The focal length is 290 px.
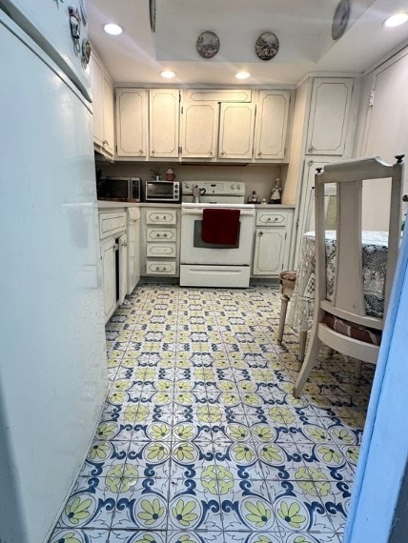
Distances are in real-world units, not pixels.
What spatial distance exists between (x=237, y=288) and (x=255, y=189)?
4.34ft

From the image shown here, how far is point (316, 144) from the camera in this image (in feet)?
10.0

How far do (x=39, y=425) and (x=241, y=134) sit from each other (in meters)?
3.30

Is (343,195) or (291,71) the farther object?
(291,71)

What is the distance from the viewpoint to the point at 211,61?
2.72m

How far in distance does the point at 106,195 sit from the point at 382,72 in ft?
9.29

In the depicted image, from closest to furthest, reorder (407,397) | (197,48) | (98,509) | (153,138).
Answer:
1. (407,397)
2. (98,509)
3. (197,48)
4. (153,138)

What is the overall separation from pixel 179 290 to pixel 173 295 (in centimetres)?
20

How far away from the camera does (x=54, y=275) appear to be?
71 centimetres

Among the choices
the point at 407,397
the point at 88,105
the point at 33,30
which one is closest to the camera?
the point at 407,397

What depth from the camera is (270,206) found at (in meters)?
3.09

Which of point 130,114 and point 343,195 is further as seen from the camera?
point 130,114

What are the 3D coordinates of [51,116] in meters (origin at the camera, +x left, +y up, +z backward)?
(0.38, 0.39, -0.70)

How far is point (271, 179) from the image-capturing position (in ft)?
12.0

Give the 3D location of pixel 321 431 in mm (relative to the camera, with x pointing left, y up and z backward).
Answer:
(-477, -660, -1220)

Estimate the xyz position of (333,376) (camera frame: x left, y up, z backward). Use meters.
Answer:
(-0.69, -0.58, -1.63)

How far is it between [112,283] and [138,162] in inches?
81.3

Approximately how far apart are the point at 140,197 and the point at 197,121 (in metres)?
1.05

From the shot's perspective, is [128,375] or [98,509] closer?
[98,509]

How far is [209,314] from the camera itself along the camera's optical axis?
2417mm

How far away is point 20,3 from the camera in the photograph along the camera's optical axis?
55 centimetres

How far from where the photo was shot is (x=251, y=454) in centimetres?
108

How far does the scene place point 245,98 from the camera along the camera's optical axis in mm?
3172
